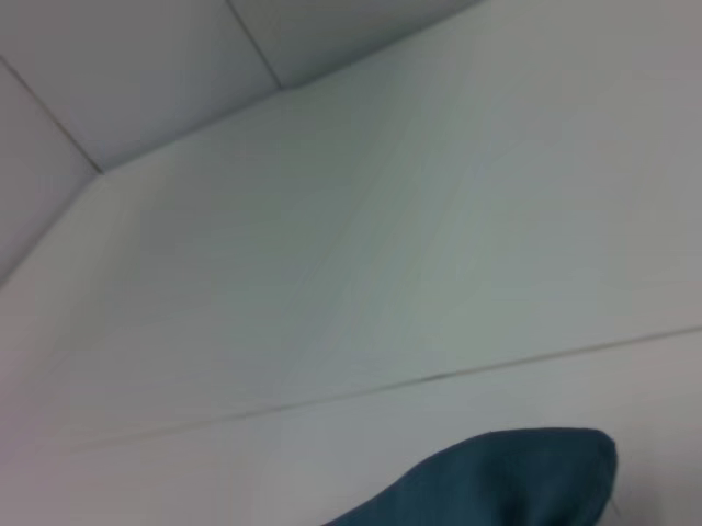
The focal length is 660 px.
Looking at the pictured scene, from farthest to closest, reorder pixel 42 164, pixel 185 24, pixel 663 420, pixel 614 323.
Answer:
1. pixel 42 164
2. pixel 185 24
3. pixel 614 323
4. pixel 663 420

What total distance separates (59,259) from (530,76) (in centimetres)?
64.8

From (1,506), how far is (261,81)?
0.626 meters

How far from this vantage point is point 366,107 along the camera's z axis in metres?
0.735

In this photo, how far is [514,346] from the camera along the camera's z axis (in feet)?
1.185

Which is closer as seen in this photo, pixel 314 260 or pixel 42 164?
pixel 314 260

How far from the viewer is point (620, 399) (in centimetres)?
30.5

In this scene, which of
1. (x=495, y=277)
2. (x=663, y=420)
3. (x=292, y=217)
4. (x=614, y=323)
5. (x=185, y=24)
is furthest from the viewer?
(x=185, y=24)

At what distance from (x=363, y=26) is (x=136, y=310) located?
45.1 centimetres

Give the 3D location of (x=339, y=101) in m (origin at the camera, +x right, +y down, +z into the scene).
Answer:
(-0.021, -0.198, 0.799)

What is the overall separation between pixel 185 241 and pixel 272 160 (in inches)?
5.40

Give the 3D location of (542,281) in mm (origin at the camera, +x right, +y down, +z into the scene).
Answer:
(108, 9, 389)

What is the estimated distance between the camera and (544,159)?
0.484 meters

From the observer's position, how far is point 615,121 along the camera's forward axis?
0.473 m

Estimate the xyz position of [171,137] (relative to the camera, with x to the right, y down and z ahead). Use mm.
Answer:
(-290, -201, 1043)

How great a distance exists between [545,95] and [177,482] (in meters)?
0.408

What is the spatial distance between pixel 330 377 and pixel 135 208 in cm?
56.9

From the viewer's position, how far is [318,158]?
2.303 ft

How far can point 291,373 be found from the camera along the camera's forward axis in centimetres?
44.7

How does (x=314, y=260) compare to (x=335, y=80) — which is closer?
(x=314, y=260)

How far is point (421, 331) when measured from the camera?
41.0cm

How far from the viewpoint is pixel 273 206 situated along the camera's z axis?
0.670 m

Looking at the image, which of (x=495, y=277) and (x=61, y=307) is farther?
(x=61, y=307)
